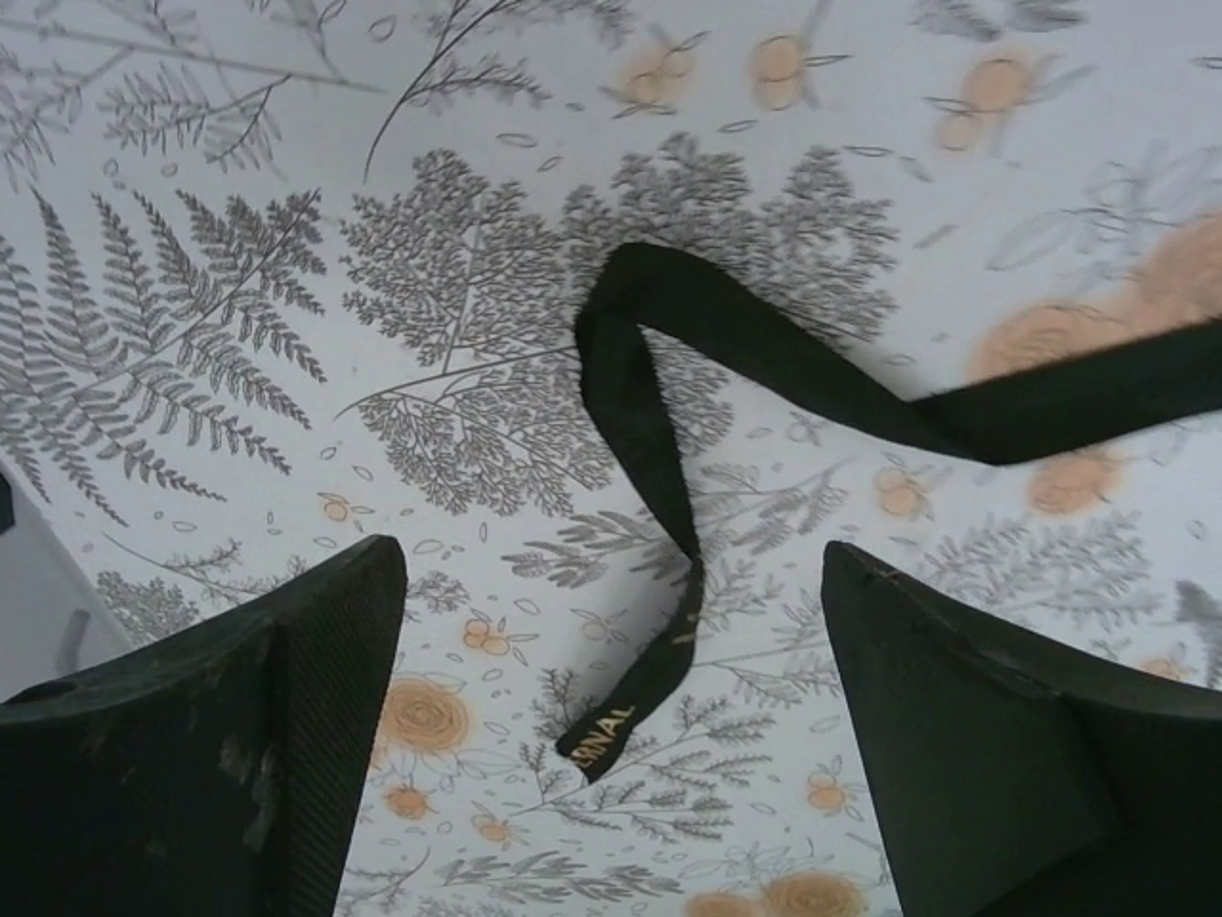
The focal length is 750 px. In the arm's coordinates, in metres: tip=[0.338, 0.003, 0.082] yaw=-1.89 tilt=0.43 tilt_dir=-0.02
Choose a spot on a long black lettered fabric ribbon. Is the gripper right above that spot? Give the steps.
Long black lettered fabric ribbon: at (1054, 409)
Spot straight below the gripper: (646, 417)
Gap right in the picture: about 0.108 m
Gap up in the picture: about 0.006 m
Picture right, in the arm's axes = (cos(yaw), sin(yaw)) = (cos(-1.89), sin(-1.89)) = (-0.314, -0.949)
Picture up, in the arm's axes = (-sin(yaw), cos(yaw)) = (0.949, -0.314)
Move = gap right * picture right + gap up * picture up = 0.108 * (-0.314, -0.949) + 0.006 * (0.949, -0.314) = (-0.028, -0.104) m
Goal = tip + move = (0.338, 0.003) + (-0.028, -0.104) = (0.310, -0.101) m
Distance to move = sqrt((-0.028)^2 + (-0.104)^2) = 0.108 m
Lined up (within 0.02 m)? 0.108 >= 0.02, so no
